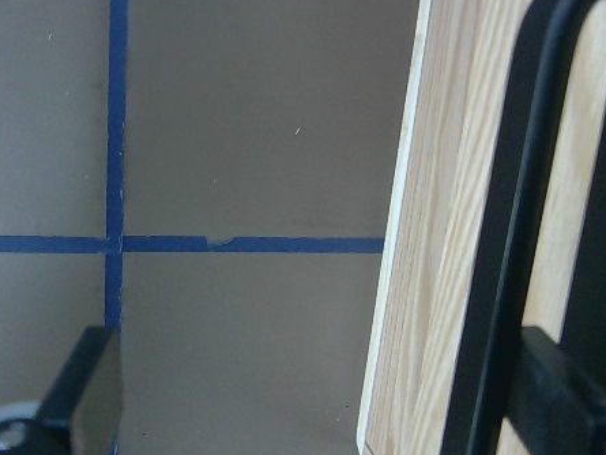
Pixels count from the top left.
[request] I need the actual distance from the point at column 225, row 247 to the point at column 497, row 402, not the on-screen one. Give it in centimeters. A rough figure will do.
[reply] Around 25 centimeters.
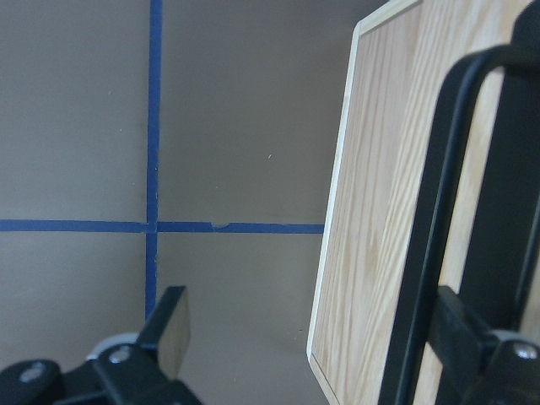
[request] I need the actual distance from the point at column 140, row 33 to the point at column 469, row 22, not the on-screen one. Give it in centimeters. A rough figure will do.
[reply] Around 25 centimeters.
